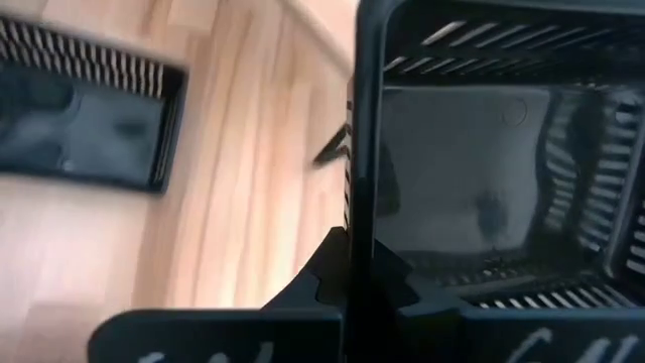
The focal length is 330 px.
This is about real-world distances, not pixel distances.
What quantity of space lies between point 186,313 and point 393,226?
12.5 centimetres

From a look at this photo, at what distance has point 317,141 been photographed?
379 mm

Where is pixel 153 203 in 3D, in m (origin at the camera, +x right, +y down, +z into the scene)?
(-0.149, 0.017, 0.292)

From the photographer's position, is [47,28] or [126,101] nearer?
[47,28]

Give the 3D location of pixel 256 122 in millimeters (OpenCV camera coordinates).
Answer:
(-67, -66, 349)

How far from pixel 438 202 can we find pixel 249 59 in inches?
11.14

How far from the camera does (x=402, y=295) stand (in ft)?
0.206

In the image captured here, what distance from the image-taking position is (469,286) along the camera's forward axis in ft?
0.528

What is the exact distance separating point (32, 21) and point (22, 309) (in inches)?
8.25

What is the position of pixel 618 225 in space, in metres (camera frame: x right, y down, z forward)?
(0.161, 0.022, 0.173)

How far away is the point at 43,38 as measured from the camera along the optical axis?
0.239 metres

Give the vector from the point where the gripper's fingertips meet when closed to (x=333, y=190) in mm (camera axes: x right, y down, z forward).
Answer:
(6, -11, 268)

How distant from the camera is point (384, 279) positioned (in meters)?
0.071

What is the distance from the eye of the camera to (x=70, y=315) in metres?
0.253

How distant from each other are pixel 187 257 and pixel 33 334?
0.387 ft

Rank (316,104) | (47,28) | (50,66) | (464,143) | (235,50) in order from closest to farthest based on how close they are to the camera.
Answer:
1. (464,143)
2. (47,28)
3. (50,66)
4. (235,50)
5. (316,104)

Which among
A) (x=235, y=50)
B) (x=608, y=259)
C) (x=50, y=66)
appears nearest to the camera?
(x=608, y=259)

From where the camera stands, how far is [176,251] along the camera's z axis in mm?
294

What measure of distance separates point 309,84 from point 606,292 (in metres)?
0.324

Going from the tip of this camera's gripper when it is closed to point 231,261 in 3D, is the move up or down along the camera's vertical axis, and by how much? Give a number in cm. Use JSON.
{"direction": "down", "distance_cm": 5.7}

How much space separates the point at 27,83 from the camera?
0.868ft

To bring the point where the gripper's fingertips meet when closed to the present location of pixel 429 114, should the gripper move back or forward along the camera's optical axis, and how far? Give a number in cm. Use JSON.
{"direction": "forward", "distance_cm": 3.9}

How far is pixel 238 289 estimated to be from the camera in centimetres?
31.3

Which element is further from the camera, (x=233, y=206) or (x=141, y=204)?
(x=233, y=206)

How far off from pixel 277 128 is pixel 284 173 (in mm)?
51

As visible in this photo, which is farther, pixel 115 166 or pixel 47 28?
pixel 115 166

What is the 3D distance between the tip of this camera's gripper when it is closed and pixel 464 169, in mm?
78
